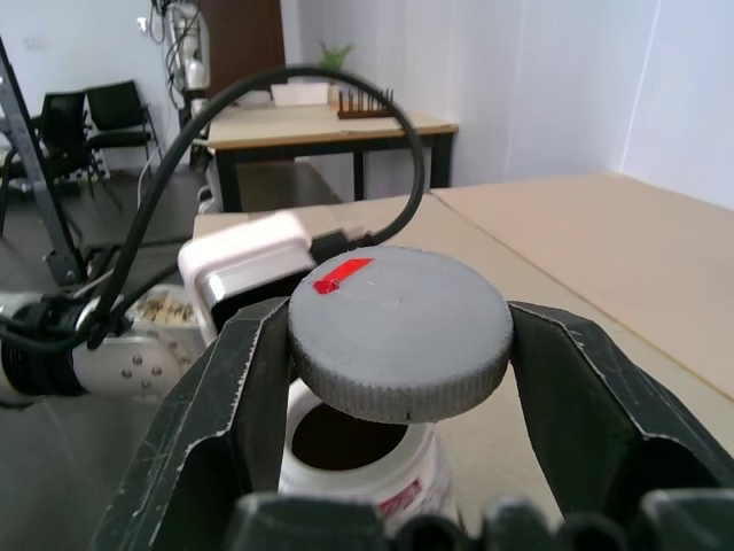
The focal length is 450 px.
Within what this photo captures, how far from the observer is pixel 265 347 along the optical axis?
3.17 inches

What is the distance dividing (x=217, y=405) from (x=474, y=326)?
53mm

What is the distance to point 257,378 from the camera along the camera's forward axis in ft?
0.239

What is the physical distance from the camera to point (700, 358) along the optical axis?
360 mm

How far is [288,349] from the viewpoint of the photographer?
0.316 ft

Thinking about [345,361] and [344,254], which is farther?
[344,254]

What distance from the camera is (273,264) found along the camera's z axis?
0.150 m

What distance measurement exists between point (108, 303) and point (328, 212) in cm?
51.6

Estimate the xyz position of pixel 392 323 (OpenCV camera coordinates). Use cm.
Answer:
(0.7, 1.0, 9.4)

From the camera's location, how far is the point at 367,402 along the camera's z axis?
0.081 m

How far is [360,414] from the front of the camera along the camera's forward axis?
0.083 meters

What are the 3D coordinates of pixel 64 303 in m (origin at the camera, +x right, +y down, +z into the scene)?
(-0.177, 0.017, 0.269)

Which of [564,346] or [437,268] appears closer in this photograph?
[564,346]

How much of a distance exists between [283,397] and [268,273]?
6.5cm

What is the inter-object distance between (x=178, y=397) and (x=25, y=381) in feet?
0.854

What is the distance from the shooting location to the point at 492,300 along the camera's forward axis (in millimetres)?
102

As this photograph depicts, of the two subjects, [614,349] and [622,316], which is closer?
[614,349]
